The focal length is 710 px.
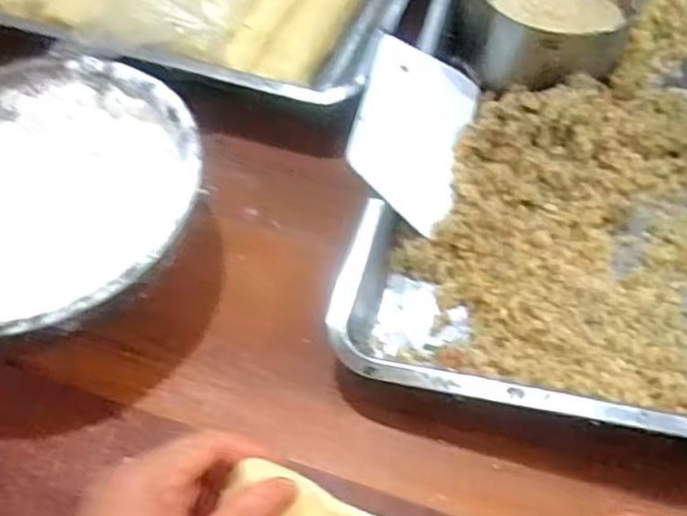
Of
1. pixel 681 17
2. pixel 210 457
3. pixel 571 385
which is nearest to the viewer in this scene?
pixel 210 457

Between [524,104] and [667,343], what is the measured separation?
210 millimetres

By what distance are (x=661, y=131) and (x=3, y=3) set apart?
0.57 metres

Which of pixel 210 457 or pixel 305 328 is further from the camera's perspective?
pixel 305 328

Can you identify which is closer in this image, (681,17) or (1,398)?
(1,398)

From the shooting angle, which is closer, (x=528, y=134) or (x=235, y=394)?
(x=235, y=394)

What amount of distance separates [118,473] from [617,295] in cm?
32.5

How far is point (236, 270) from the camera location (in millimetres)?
517

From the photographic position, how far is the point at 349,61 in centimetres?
62.9

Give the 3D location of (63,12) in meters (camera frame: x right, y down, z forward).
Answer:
(-0.242, -0.213, 0.630)

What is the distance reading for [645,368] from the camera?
1.415 ft

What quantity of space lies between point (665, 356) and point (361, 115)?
0.25 meters

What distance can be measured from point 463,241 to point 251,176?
186mm

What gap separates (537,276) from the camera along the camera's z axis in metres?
0.48

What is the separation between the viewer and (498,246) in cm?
49.6

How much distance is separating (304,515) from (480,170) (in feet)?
0.98

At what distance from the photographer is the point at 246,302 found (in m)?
0.50

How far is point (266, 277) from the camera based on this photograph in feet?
1.69

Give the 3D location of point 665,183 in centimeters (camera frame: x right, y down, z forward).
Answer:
(24.3, -5.6, 52.7)

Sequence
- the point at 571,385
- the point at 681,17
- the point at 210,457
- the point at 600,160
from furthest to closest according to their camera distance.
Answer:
1. the point at 681,17
2. the point at 600,160
3. the point at 571,385
4. the point at 210,457

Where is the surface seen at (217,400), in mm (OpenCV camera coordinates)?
(-82, 93, 464)

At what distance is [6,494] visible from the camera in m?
0.44

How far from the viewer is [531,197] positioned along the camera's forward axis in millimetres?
524
